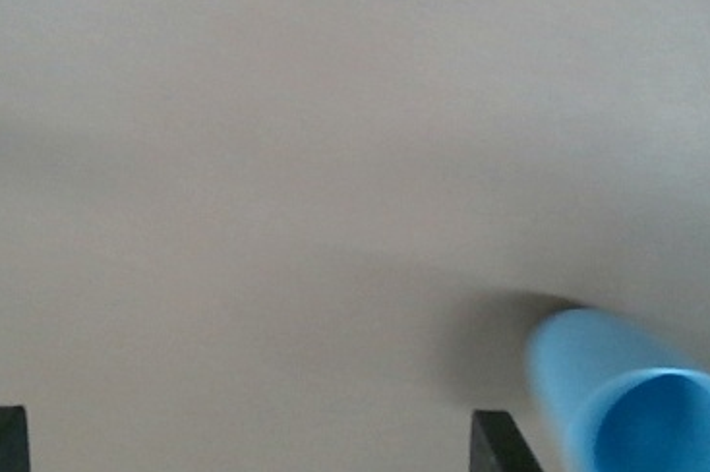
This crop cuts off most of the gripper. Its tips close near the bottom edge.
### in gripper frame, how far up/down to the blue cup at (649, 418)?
Down 8.6 centimetres

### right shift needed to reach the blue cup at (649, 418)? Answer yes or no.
Yes

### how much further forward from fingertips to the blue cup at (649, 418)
21.6 centimetres

